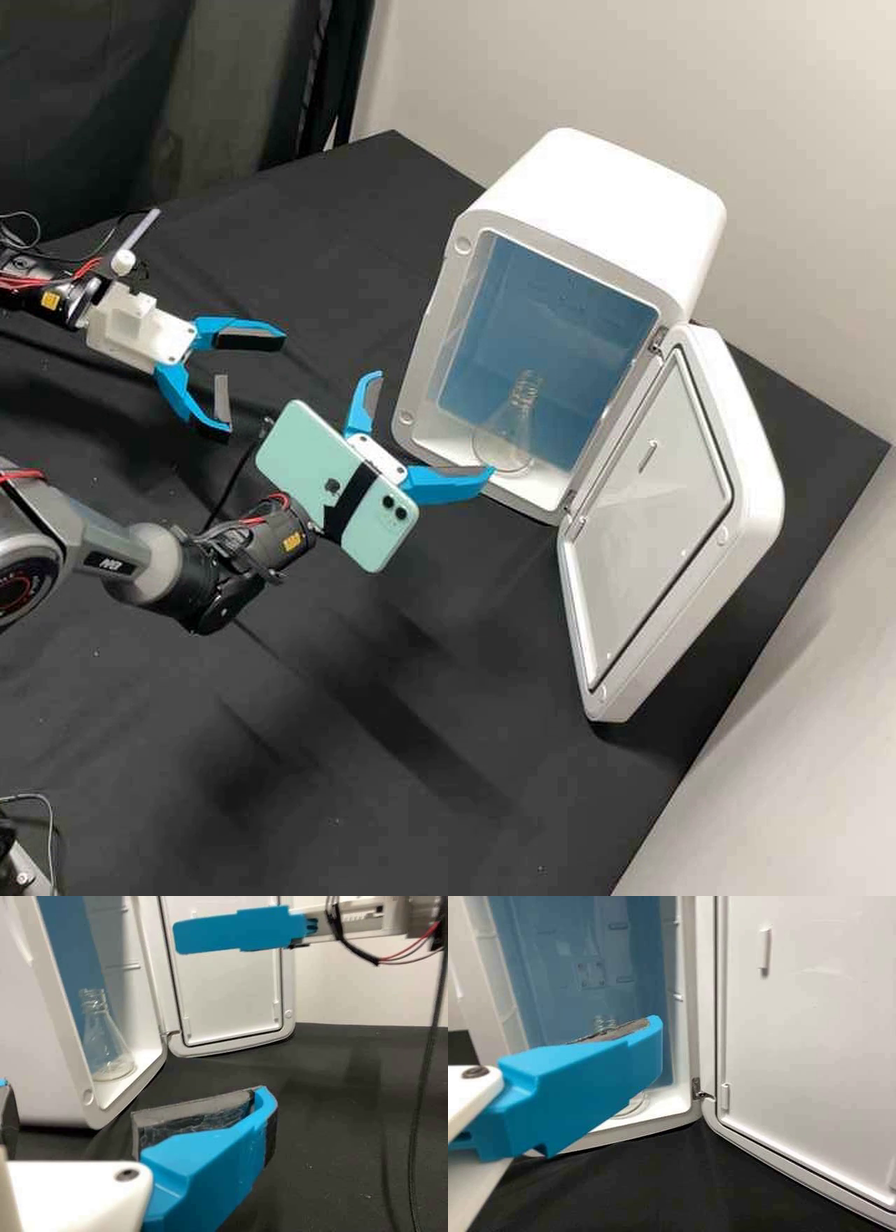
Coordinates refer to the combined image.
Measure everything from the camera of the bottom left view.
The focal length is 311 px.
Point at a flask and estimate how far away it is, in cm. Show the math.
Location: (106, 1039)
Opposite edges: (87, 988), (116, 1079)
Apparent size = √((116 − 87)² + (1079 − 988)²) = 96 px
True size ≈ 14.5 cm
Depth = focal length × true size ÷ apparent size = 311 × 14.5 ÷ 96 = 47.0 cm
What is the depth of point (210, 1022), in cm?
60.9
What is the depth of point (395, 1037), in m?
0.611
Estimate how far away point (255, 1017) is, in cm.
62.7
